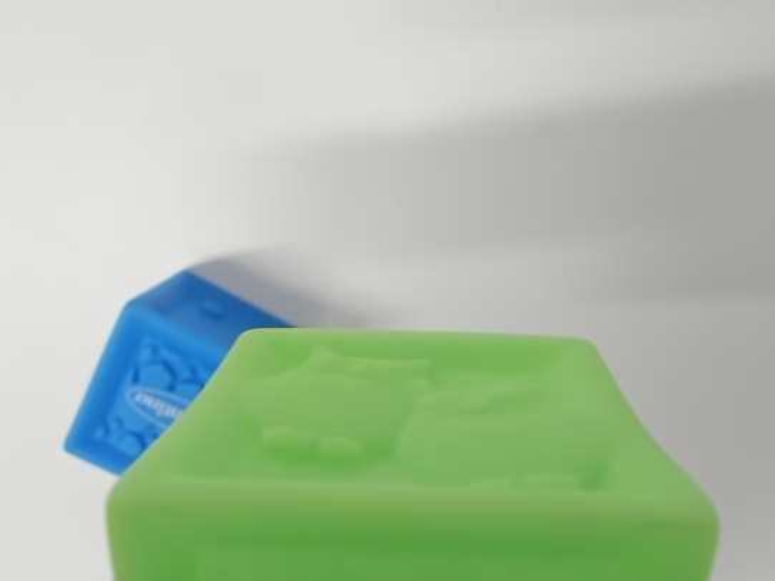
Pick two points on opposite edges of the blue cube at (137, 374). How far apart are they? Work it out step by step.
Actual size ≈ 7.1 cm
Opposite edges: (66, 438), (230, 293)
Size in pixels = √((230 − 66)² + (438 − 293)²) = 219 px
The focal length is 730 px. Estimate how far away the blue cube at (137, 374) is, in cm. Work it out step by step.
Distance = focal length × actual size / size in pixels = 730 × 7.1 / 219 = 23.7 cm
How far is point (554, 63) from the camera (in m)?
0.239
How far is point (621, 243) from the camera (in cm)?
25.6
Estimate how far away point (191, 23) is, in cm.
23.7
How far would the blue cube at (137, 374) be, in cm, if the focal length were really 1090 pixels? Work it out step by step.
Distance = focal length × actual size / size in pixels = 1090 × 7.1 / 219 = 35.3 cm
